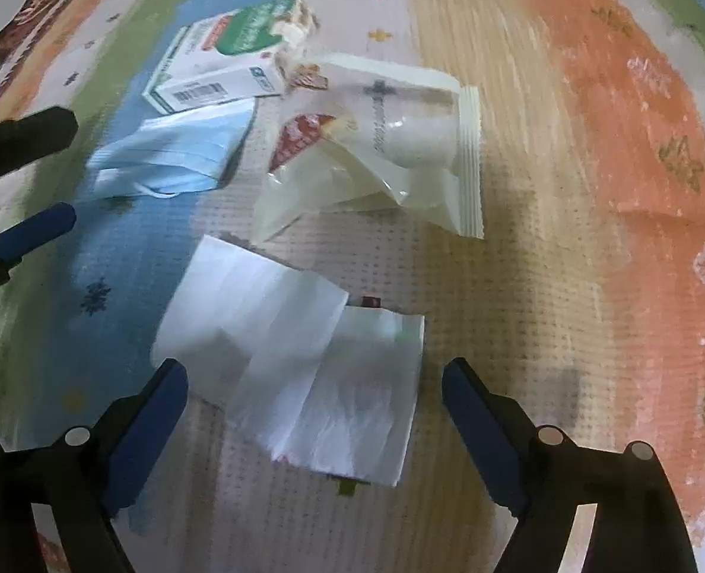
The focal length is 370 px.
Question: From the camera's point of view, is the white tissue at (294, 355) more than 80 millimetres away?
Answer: yes

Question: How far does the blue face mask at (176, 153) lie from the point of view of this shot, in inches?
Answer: 6.2 inches

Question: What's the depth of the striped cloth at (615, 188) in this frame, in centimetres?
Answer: 14.1 centimetres

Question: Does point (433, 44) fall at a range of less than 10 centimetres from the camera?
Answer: no

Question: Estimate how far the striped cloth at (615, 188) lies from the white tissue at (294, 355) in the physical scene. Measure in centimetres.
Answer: 17.0 centimetres

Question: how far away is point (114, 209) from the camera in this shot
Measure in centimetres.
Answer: 17.8 centimetres

